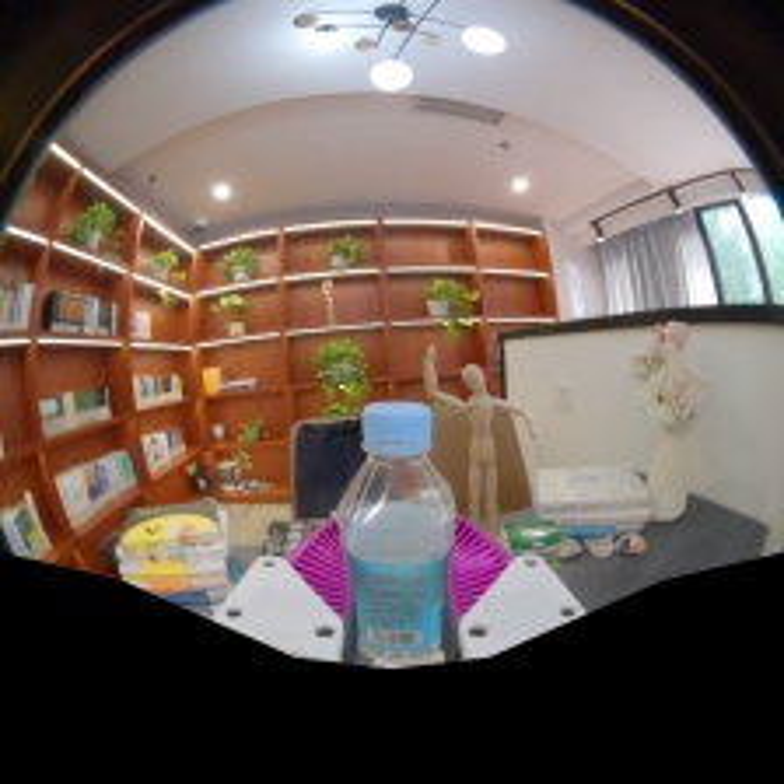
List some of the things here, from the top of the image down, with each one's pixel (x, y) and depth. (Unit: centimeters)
green potted plant: [344, 250], 220.9 cm
green potted plant: [239, 264], 207.9 cm
green potted plant: [166, 264], 162.1 cm
green potted plant: [453, 302], 235.6 cm
green potted plant: [232, 306], 217.3 cm
white flower vase: [435, 309], 237.3 cm
wooden bookshelf: [218, 337], 233.2 cm
green potted plant: [341, 365], 225.8 cm
yellow book: [211, 379], 225.0 cm
wooden mannequin figure: [481, 407], 42.6 cm
green potted plant: [250, 432], 229.8 cm
white book stack: [593, 495], 43.2 cm
green snack packet: [523, 537], 37.1 cm

